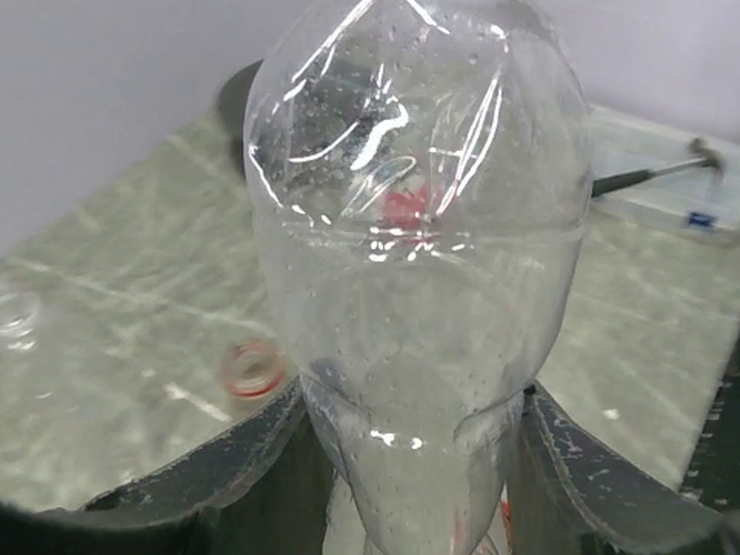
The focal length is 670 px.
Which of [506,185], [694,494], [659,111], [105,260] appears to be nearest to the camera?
[506,185]

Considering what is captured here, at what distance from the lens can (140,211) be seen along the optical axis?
0.79 m

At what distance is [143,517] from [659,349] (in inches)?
23.77

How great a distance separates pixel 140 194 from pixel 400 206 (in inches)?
30.32

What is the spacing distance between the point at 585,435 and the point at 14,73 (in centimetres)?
75.3

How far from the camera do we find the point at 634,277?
2.152 ft

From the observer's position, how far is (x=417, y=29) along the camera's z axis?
94 mm

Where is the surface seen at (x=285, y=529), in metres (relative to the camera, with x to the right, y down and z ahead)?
(-0.012, 0.035, 0.094)

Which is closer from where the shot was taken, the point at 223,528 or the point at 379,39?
the point at 223,528

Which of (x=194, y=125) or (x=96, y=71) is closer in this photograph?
(x=96, y=71)

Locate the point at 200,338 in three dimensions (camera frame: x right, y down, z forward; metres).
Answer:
(-0.159, 0.059, 0.657)

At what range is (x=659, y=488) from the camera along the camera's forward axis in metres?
0.08

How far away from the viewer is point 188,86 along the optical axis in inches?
35.02

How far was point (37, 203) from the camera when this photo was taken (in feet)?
2.55

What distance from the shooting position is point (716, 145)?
71.4cm

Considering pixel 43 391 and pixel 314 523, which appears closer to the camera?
pixel 314 523

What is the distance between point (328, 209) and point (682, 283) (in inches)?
25.13

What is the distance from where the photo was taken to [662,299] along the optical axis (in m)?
0.63

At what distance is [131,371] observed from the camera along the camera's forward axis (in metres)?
0.64

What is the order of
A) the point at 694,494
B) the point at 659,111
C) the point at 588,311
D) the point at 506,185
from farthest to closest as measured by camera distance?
1. the point at 659,111
2. the point at 588,311
3. the point at 694,494
4. the point at 506,185

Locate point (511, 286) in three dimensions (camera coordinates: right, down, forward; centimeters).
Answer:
(2.1, 0.1, 9.8)

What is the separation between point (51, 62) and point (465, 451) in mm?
753
